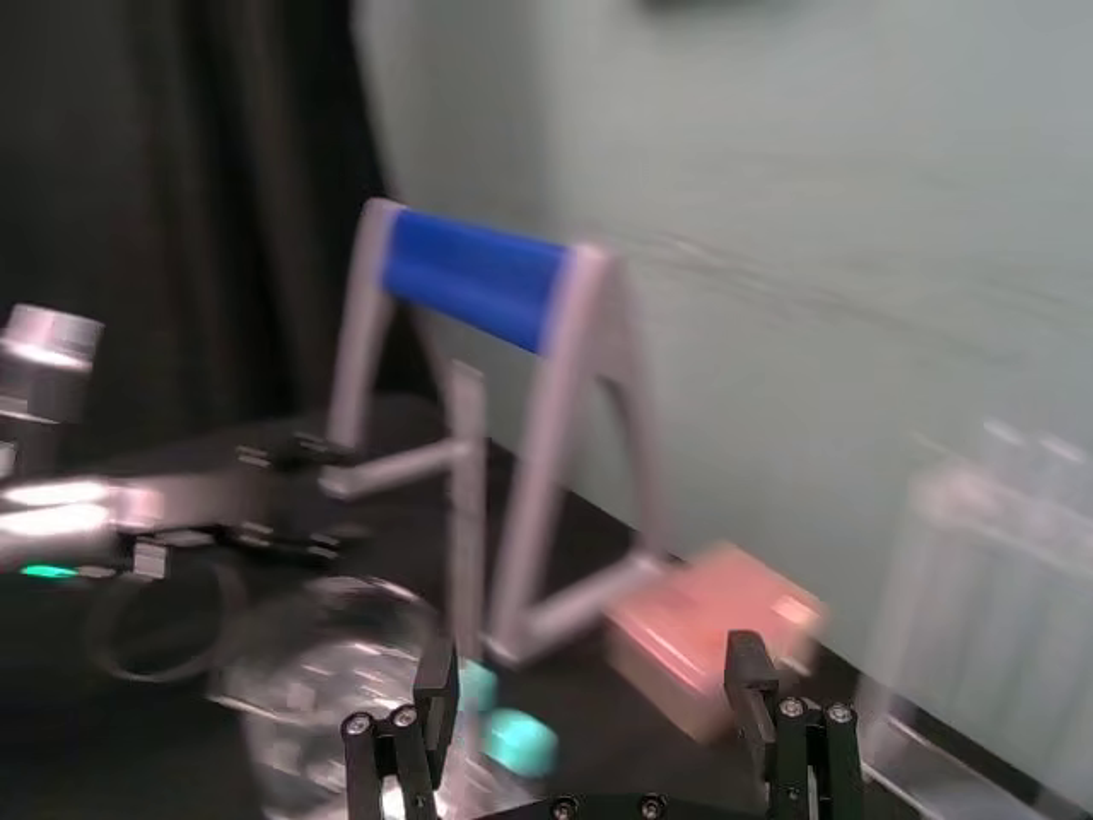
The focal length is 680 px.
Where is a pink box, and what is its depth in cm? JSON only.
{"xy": [666, 631], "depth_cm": 41.9}
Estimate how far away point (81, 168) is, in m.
1.025
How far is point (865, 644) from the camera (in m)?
0.759
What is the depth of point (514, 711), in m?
0.432
